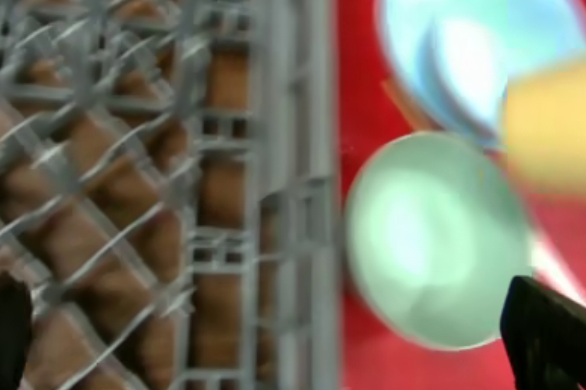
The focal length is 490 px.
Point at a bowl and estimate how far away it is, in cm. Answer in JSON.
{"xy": [438, 224], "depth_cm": 32.1}
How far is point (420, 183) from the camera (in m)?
0.324
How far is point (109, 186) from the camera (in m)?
0.275
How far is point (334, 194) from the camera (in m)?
0.209
